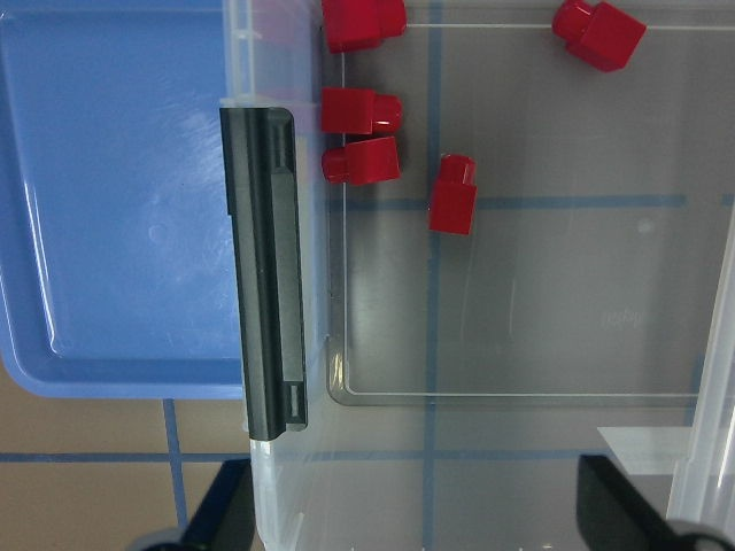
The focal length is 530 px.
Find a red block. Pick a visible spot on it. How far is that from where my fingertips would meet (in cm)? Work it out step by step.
Where the fingertips would meet: pixel (411, 468), depth: about 16.0 cm
Red block: pixel (455, 192), depth: about 39.2 cm
Forward = object depth - fingertip depth = 39.2 - 16.0 = 23.2 cm
Right of the fingertips: about 5.0 cm
Down from the fingertips: about -12.0 cm
Total distance = sqrt(forward^2 + right^2 + down^2) = sqrt(23.2^2 + 5.0^2 + (-12.0)^2) = 26.6 cm
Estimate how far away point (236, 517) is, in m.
0.13
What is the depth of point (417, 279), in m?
0.45
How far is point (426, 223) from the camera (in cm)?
43.8
